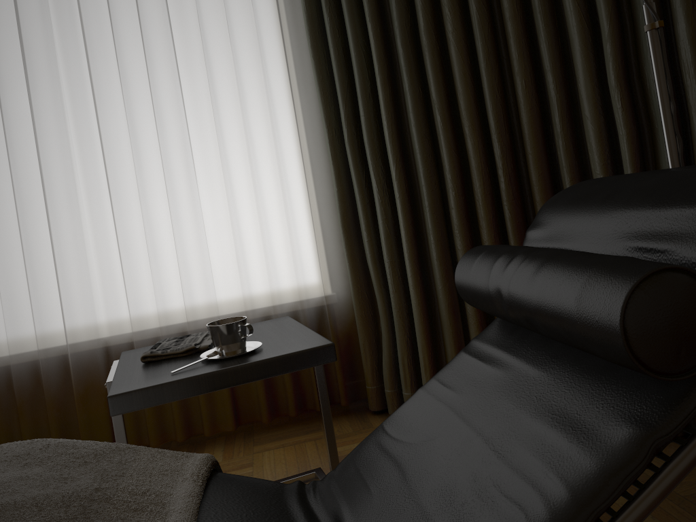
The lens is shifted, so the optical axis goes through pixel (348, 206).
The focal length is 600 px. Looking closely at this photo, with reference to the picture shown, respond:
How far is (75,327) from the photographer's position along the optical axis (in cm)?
226

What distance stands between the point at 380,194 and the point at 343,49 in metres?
0.57

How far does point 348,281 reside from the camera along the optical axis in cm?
245

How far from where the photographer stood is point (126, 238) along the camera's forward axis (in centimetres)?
231

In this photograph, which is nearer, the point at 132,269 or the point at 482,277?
the point at 482,277

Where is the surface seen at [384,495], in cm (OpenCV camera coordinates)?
(6, 45, 94)

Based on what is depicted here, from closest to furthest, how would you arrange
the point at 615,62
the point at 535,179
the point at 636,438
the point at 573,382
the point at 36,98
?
the point at 636,438, the point at 573,382, the point at 615,62, the point at 535,179, the point at 36,98

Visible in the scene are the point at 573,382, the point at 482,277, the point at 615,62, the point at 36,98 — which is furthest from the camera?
the point at 36,98

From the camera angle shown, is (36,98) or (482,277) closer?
(482,277)

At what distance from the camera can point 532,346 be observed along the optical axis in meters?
1.00

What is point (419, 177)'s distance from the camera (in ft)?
6.93

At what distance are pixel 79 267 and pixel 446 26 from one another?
1610 mm

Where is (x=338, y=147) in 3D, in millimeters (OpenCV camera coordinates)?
(-38, -230, 2334)

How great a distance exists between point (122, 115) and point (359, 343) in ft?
4.22

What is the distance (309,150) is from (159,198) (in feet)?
2.04

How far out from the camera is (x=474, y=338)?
1193 mm

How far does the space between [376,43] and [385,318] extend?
1.02 m

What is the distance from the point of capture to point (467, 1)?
2050 millimetres

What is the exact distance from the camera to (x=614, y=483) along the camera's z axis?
652 mm

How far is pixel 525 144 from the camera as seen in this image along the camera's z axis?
1.95 meters

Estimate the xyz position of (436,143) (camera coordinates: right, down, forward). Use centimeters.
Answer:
(32, -22, 213)

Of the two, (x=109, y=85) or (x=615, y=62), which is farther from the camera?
(x=109, y=85)

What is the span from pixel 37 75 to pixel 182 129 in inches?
22.5
